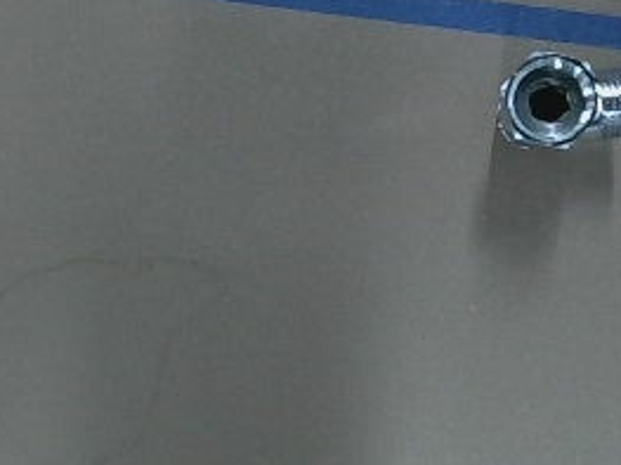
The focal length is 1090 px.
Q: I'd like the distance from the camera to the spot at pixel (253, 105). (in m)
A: 0.348 m
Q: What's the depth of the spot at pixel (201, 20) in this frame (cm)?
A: 34.8 cm
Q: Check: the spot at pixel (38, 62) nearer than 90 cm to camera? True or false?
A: true
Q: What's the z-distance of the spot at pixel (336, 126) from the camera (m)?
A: 0.346 m
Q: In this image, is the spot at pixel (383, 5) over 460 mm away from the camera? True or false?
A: false
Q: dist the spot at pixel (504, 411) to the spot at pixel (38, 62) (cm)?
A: 18.7 cm
